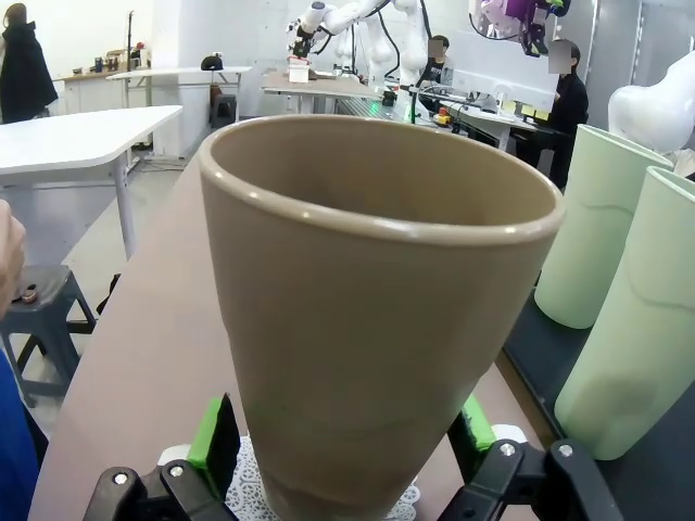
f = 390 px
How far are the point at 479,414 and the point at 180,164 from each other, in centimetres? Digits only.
366.8
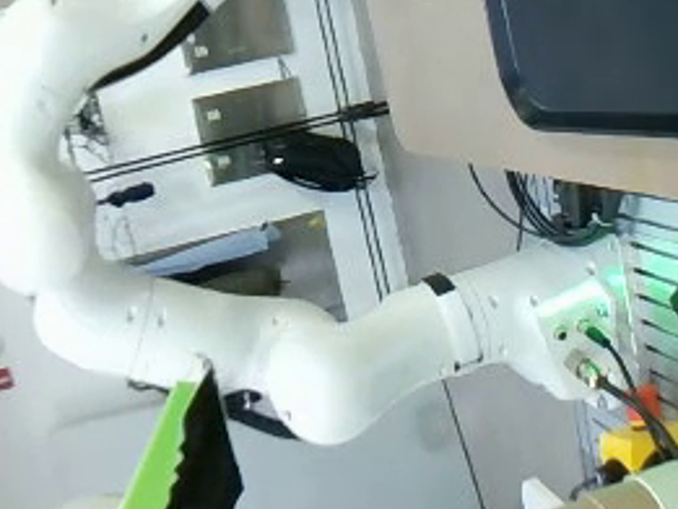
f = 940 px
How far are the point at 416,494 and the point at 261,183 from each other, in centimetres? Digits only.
182.6
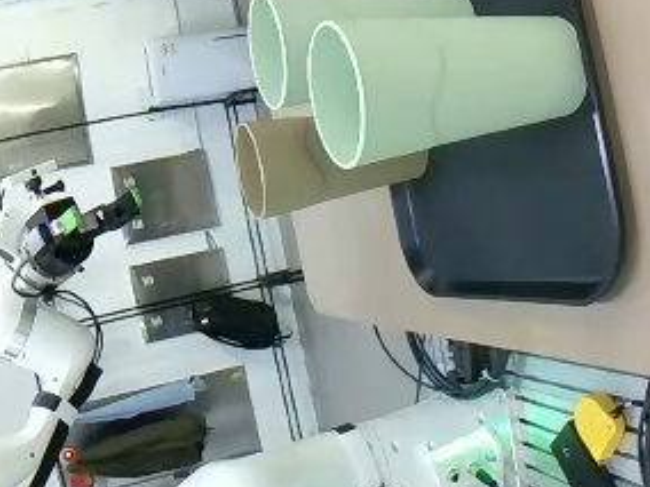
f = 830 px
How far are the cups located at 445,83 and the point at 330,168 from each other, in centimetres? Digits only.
25.3
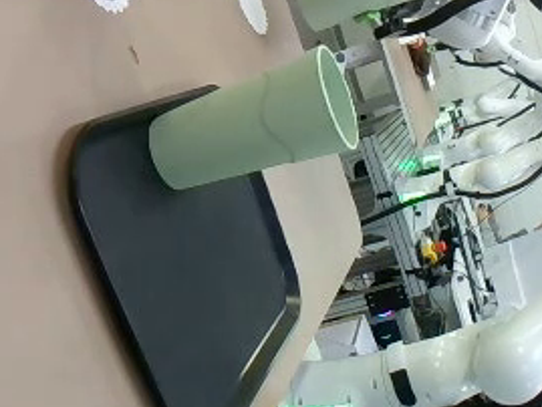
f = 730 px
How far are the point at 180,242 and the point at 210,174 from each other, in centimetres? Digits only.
6.3
